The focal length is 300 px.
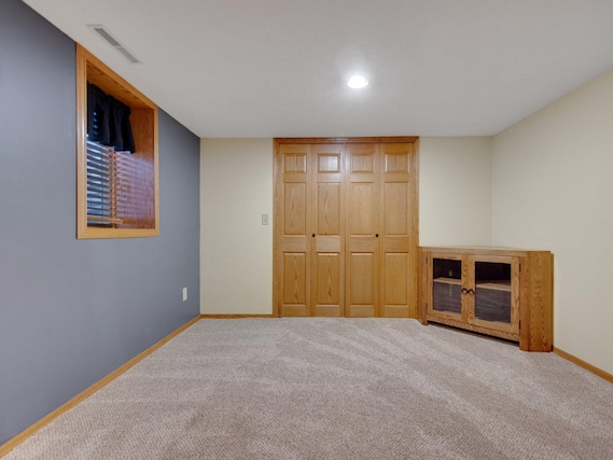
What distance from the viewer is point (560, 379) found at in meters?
2.07

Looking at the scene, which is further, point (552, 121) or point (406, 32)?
point (552, 121)

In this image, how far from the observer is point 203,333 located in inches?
123

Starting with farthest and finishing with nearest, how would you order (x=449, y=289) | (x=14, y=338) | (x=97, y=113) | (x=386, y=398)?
1. (x=449, y=289)
2. (x=97, y=113)
3. (x=386, y=398)
4. (x=14, y=338)

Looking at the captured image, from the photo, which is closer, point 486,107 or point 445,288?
point 486,107

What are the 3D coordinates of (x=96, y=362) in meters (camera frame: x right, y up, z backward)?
(-1.38, -0.87, -2.00)

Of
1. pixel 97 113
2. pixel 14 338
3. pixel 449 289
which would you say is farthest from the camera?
pixel 449 289

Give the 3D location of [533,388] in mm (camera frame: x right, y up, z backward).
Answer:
(1513, -1053, -1959)

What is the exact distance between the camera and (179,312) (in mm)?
3173

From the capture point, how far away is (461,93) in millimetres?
2387

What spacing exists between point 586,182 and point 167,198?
11.7 ft

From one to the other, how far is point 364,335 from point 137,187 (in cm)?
254

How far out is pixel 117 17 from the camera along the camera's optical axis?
1.59 meters

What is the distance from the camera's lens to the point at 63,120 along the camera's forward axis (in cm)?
176

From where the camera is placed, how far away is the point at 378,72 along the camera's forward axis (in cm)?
209

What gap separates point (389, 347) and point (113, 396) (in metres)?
2.10

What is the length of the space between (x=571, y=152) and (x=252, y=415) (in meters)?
3.07

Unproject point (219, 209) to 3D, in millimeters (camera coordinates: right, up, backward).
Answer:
(-1065, 250, -3689)

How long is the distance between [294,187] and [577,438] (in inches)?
121

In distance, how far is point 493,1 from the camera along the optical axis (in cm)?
143

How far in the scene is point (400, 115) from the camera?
2.90 m

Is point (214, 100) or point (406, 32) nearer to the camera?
point (406, 32)

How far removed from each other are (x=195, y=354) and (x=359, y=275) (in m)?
1.96
